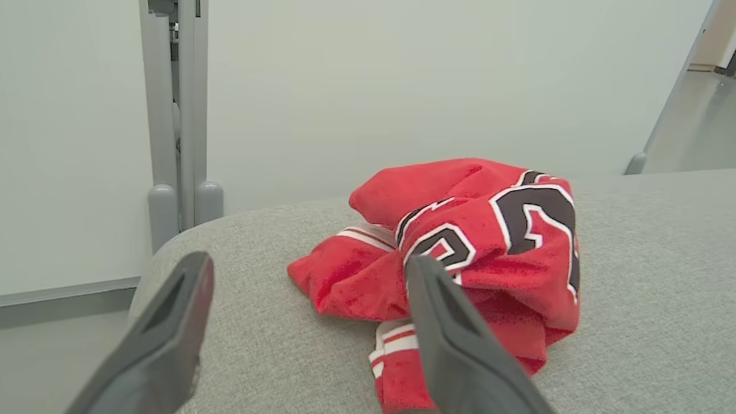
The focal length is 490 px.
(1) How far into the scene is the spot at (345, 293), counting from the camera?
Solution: 28.0 cm, roughly.
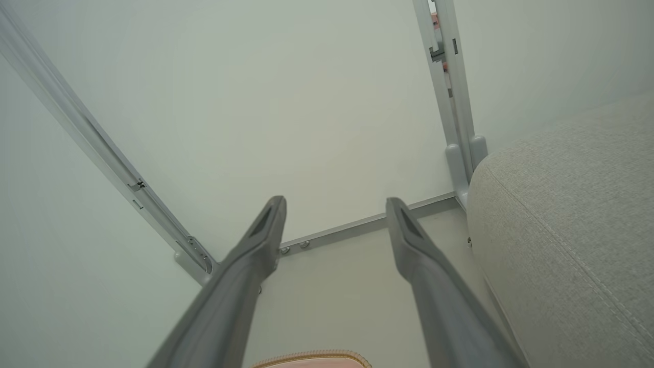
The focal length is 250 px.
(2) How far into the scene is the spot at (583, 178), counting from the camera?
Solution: 27.0 cm, roughly.
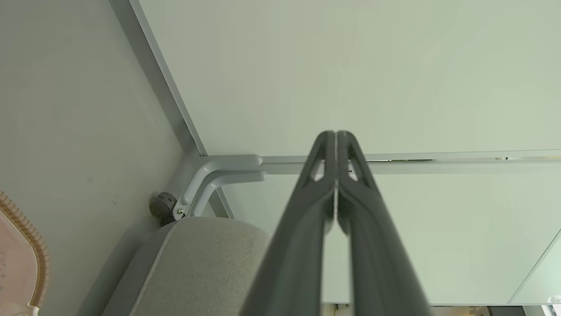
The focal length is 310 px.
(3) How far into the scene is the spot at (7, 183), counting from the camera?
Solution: 47.9 cm, roughly.
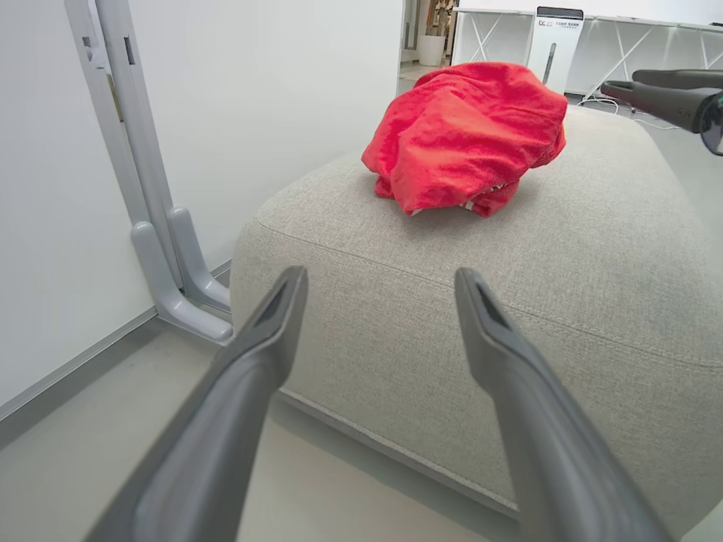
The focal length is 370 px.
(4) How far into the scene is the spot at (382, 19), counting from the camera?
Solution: 100.0 cm, roughly.
